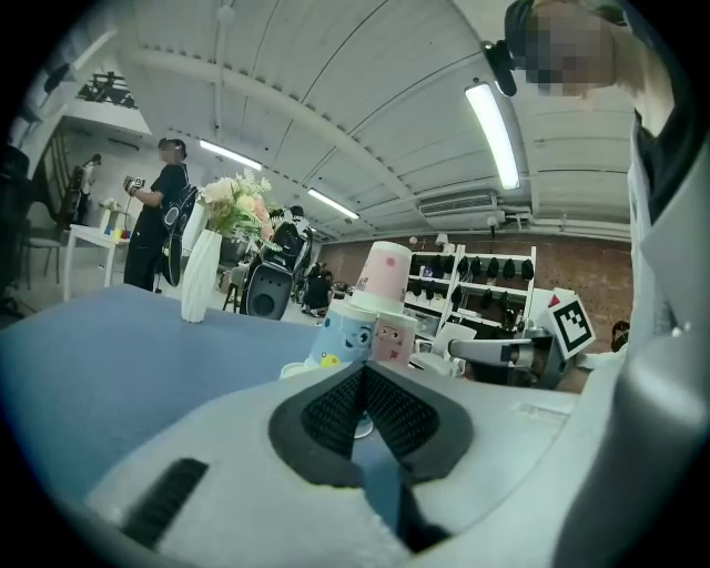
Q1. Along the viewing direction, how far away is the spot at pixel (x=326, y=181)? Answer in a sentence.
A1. In this image, the depth of the spot at pixel (x=326, y=181) is roughly 10.4 ft.

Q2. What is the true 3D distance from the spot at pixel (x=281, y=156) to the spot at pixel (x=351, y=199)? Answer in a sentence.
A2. A string stretched from the spot at pixel (x=281, y=156) to the spot at pixel (x=351, y=199) would measure 5.7 ft.

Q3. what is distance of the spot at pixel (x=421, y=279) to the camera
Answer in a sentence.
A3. From where the picture was taken, the spot at pixel (x=421, y=279) is about 8.6 ft away.

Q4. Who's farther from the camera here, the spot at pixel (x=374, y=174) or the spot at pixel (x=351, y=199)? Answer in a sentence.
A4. From the camera's viewpoint, the farther of the spot at pixel (x=374, y=174) and the spot at pixel (x=351, y=199) is the spot at pixel (x=351, y=199).

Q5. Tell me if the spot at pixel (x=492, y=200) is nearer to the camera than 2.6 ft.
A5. no

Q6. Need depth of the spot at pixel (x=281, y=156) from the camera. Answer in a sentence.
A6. The scene depth at the spot at pixel (x=281, y=156) is 8.4 ft.

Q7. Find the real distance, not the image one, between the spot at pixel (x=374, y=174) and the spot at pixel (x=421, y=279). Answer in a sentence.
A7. distance from the spot at pixel (x=374, y=174) to the spot at pixel (x=421, y=279) is roughly 6.0 ft

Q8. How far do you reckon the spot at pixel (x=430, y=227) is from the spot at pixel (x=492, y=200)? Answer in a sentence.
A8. The direct distance between the spot at pixel (x=430, y=227) and the spot at pixel (x=492, y=200) works out to 5.4 ft.

